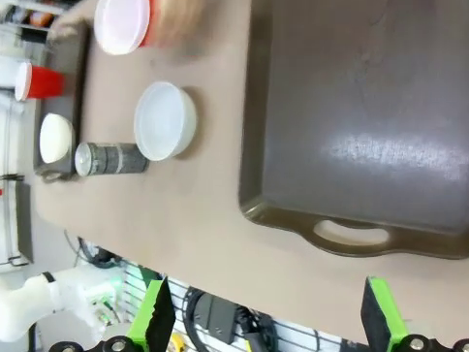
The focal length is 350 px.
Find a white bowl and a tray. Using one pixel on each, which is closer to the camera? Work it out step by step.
White bowl: at (166, 116), depth ≈ 54.3 cm
Tray: at (368, 126), depth ≈ 35.7 cm
Depths: 35.7 < 54.3
Closer to the camera: tray
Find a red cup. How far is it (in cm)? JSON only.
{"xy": [37, 81], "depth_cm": 70.6}
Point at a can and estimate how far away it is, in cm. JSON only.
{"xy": [95, 159], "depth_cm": 49.2}
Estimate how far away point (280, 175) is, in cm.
42.5
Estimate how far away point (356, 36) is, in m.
0.35
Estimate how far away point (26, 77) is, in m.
0.69
